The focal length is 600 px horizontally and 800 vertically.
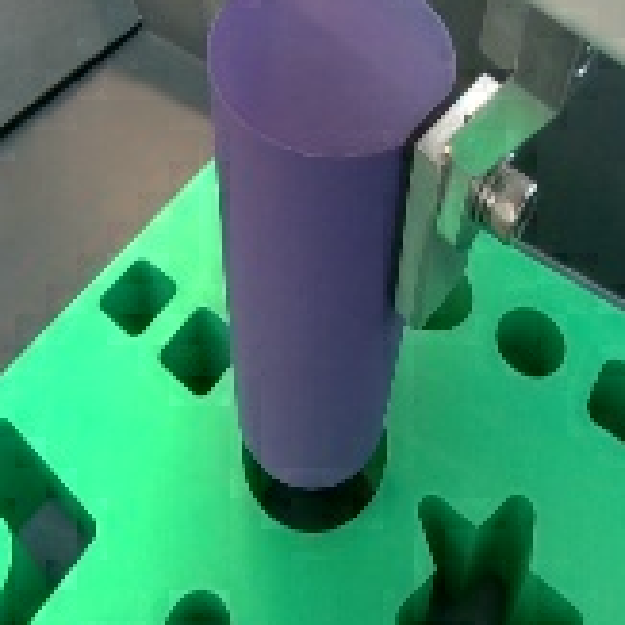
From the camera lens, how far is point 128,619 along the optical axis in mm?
190

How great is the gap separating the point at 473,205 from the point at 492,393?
0.428ft

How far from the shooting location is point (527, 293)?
0.248 m

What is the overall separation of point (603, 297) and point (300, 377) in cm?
22.4

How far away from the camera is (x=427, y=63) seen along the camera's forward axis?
11.8cm

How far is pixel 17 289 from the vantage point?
13.20 inches

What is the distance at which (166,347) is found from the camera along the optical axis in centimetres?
24.6

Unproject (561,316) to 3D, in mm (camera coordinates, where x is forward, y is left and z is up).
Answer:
(242, -101, -1)

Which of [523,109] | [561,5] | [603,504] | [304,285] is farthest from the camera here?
[603,504]

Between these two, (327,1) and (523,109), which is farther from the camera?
(327,1)

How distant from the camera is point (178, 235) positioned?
0.907ft

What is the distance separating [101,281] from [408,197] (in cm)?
18.6

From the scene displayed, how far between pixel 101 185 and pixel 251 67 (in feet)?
0.942

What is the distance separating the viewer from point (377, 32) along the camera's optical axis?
0.401 feet

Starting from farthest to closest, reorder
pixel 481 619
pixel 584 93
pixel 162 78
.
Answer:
1. pixel 162 78
2. pixel 584 93
3. pixel 481 619

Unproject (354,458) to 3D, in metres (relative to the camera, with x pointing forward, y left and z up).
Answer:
(0.183, -0.013, -0.033)

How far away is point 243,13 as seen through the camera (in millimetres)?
124

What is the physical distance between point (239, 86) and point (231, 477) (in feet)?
0.415

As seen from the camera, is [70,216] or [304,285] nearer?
[304,285]

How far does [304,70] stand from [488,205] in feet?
0.132

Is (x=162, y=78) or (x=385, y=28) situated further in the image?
(x=162, y=78)

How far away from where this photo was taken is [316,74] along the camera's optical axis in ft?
0.379

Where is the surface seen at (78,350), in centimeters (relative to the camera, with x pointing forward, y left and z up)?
(24.6, 9.6, -1.2)
